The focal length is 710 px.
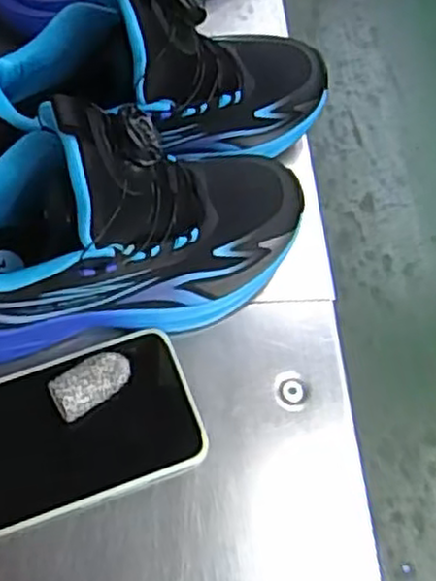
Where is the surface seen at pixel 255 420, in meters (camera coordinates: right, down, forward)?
(0.019, 0.070, 0.403)

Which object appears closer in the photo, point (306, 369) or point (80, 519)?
point (80, 519)

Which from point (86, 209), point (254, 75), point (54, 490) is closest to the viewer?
point (86, 209)

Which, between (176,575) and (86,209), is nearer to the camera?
(86,209)

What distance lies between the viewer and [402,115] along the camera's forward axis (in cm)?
51.8

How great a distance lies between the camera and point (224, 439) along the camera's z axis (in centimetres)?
39.6

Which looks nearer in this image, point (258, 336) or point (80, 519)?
point (80, 519)

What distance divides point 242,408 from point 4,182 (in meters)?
0.178

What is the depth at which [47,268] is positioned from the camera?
316mm

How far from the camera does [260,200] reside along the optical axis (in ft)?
1.291

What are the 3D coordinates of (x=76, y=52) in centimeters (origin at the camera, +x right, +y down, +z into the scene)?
(-8.0, -13.5, 38.8)

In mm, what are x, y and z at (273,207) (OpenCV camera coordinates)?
(30, -47, 397)

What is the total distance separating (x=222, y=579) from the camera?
1.212 ft

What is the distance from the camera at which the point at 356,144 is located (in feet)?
1.663

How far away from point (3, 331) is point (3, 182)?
0.076m

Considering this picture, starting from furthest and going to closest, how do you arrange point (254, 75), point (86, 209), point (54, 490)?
point (254, 75) > point (54, 490) > point (86, 209)

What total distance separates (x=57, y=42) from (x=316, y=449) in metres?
0.264

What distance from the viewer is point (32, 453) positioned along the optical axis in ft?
1.213

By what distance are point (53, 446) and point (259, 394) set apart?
0.383ft

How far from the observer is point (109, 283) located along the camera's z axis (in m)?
0.349

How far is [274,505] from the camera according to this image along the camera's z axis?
0.386 metres

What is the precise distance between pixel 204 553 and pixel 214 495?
0.093 ft

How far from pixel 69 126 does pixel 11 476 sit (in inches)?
7.41
